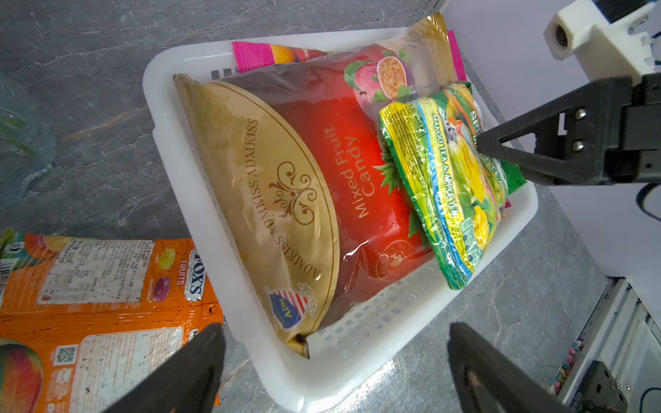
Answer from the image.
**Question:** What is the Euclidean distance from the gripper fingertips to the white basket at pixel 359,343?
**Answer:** 8.9 centimeters

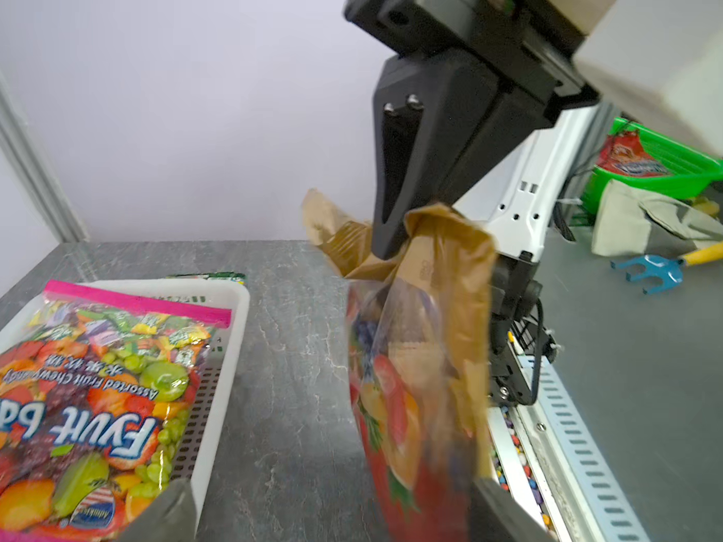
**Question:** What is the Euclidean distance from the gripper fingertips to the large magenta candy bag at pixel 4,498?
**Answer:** 31.6 centimeters

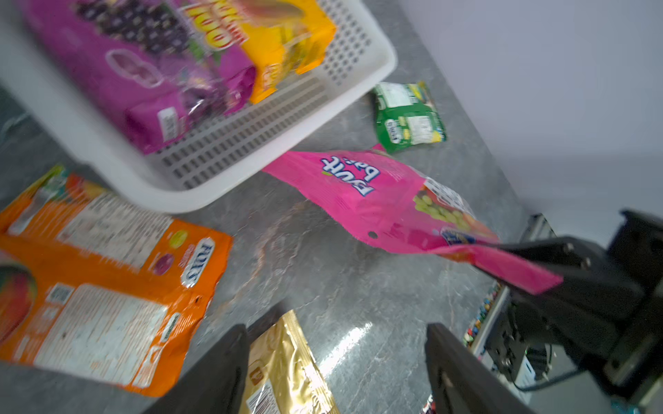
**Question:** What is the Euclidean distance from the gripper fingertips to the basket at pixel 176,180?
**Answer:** 23.9 centimeters

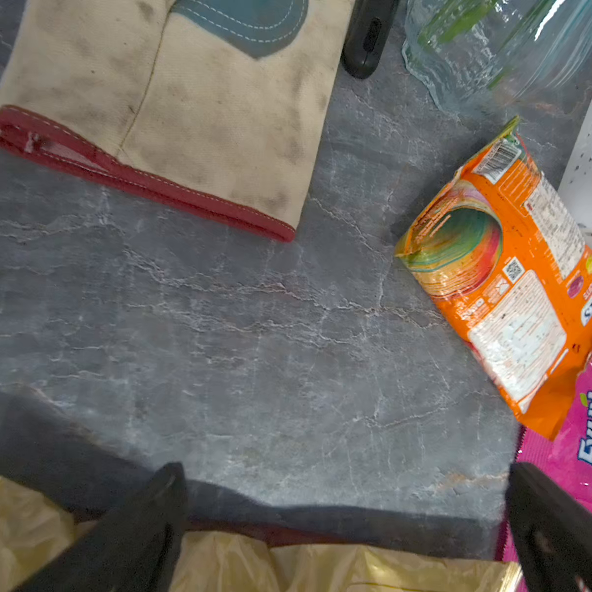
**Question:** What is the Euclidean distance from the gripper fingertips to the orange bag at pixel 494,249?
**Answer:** 15.8 centimeters

